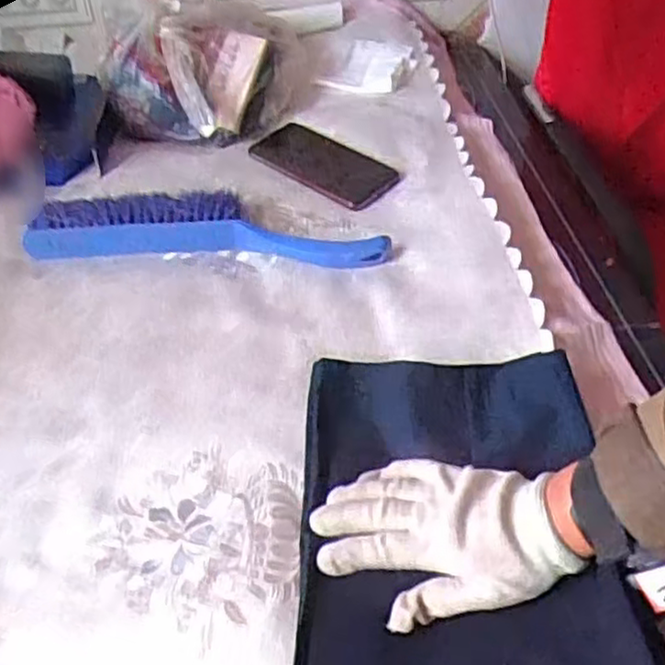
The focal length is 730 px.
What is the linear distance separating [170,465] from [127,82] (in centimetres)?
51.1

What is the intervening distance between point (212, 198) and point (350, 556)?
1.337 ft

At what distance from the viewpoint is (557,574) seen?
17.03 inches

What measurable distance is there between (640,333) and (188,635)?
0.44m

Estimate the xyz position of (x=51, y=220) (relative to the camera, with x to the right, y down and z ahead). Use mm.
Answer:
(-273, -109, 708)

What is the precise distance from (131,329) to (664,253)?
2.885 feet

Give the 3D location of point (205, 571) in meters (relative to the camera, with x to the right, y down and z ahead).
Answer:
(-0.080, 0.152, 0.466)

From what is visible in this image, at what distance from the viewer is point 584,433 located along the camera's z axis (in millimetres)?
523

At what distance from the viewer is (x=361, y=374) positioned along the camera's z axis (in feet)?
1.85

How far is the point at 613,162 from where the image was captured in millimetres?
1071

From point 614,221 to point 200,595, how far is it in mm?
916

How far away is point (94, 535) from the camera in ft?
1.60

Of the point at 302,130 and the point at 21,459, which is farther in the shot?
the point at 302,130

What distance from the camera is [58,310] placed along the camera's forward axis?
66.3 cm

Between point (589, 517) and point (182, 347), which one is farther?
point (182, 347)

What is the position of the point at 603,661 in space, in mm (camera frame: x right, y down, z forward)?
(147, 179, 403)

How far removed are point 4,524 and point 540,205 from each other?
0.60m

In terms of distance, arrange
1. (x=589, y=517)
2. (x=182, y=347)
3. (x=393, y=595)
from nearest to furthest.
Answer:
(x=589, y=517)
(x=393, y=595)
(x=182, y=347)

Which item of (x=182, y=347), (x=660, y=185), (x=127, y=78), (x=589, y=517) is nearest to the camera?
(x=589, y=517)

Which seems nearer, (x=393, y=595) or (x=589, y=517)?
(x=589, y=517)

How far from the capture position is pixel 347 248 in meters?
0.69

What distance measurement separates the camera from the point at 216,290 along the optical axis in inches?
26.78

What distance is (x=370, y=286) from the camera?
0.66 metres
